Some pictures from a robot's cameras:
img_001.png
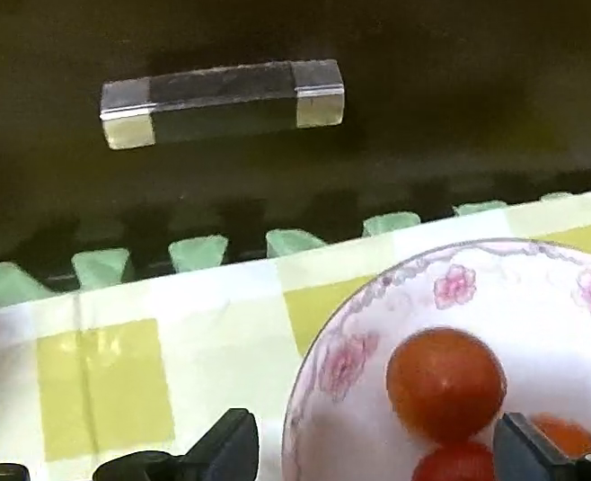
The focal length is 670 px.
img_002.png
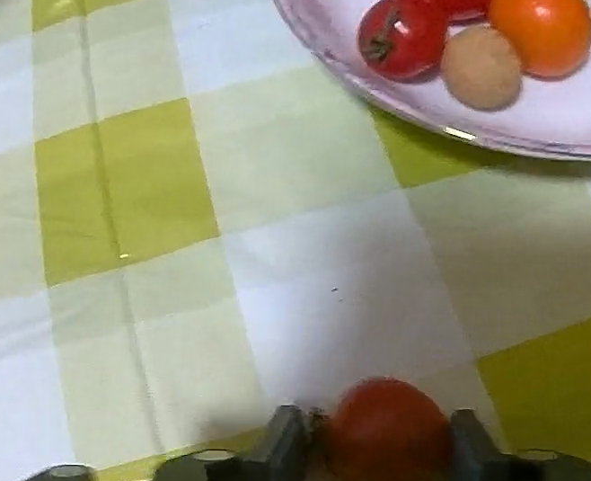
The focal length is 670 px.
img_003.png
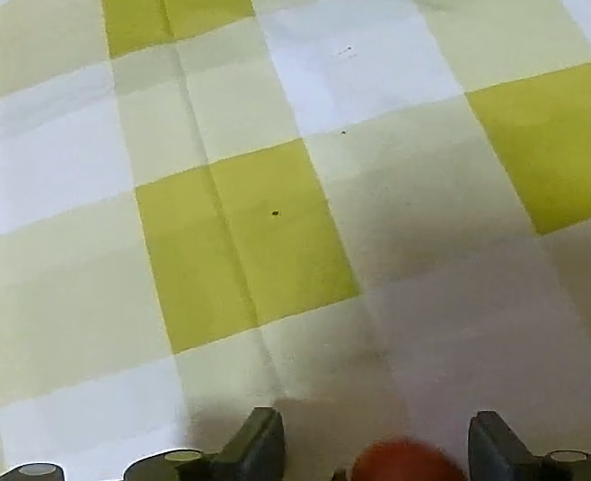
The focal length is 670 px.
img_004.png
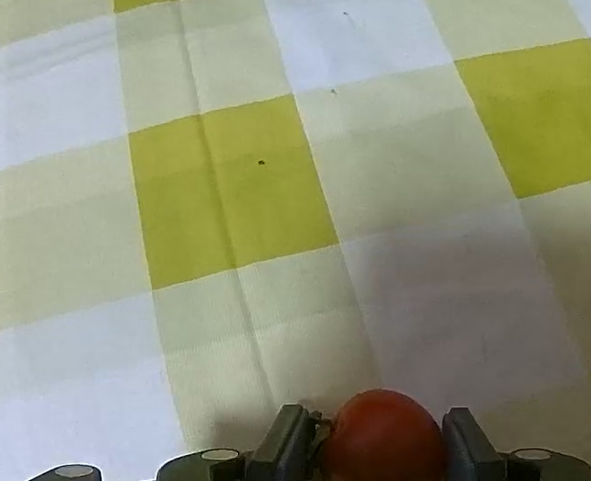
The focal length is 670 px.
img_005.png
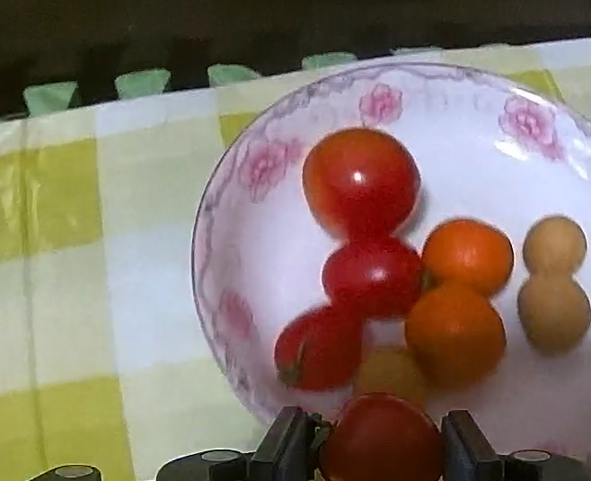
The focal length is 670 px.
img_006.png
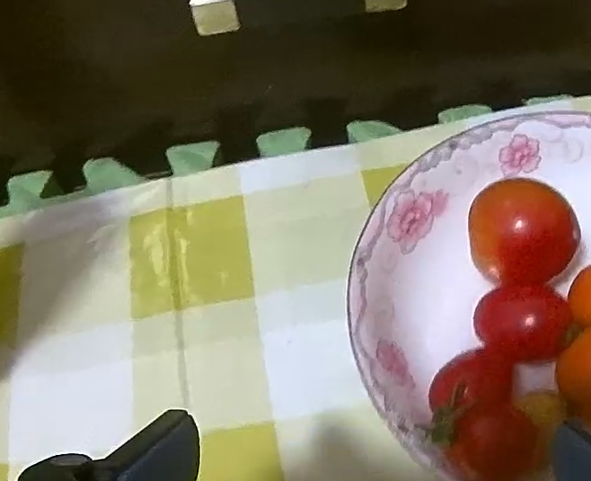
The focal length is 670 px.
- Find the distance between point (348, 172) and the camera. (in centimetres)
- 31.4 centimeters.
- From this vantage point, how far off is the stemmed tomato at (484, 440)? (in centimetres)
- 18.2 centimeters.
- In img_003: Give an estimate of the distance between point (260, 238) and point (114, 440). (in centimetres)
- 7.1 centimeters.
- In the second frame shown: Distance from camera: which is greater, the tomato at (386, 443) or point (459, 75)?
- Point (459, 75).
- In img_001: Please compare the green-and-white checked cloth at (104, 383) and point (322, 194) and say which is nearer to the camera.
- The green-and-white checked cloth at (104, 383).
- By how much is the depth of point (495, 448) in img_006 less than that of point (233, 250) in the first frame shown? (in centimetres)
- 13.6 centimeters.
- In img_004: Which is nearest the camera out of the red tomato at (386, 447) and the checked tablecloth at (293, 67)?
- The red tomato.
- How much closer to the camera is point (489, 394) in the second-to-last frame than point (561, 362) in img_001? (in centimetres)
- 3.7 centimeters.
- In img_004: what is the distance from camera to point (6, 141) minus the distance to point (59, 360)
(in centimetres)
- 3.5 centimeters.
